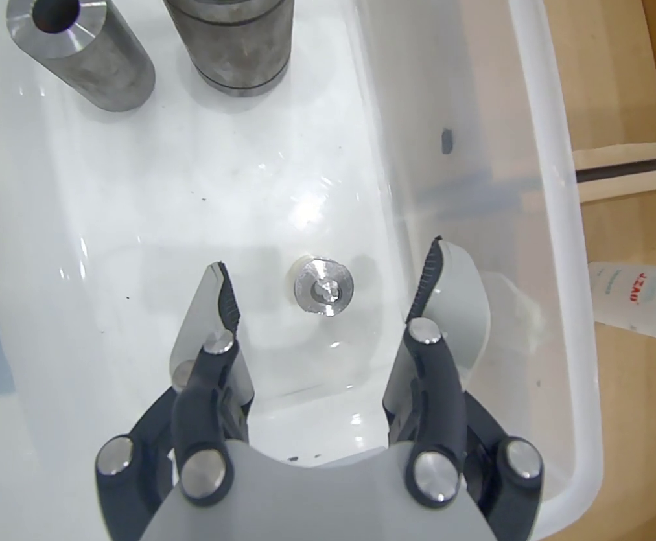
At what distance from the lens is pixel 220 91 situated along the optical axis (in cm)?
15.5

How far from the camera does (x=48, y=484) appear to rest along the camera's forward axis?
161 mm

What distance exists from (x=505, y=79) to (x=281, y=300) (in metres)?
0.14

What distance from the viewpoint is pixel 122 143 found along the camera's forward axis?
152 mm

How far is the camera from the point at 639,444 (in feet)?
0.72

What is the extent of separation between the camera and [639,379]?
0.697 ft

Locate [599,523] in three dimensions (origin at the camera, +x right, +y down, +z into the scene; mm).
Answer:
(216, 203, 222)

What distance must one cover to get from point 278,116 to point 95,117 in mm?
91

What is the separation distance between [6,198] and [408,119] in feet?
0.66

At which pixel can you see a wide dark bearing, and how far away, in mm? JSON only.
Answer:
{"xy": [231, 17], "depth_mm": 99}

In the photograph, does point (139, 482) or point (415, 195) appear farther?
point (415, 195)

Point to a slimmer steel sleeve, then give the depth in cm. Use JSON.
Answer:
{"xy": [81, 43], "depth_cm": 10.3}

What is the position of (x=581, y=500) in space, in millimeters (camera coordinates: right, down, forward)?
(83, 76, 94)

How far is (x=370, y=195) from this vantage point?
0.17m

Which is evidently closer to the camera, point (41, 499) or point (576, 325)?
point (576, 325)

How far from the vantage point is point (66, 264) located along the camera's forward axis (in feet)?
0.50

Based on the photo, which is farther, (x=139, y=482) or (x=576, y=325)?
(x=576, y=325)

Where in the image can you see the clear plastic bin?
(551, 203)

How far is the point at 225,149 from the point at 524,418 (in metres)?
0.18

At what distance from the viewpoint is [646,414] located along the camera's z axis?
0.22 meters

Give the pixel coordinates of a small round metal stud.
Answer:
(322, 287)
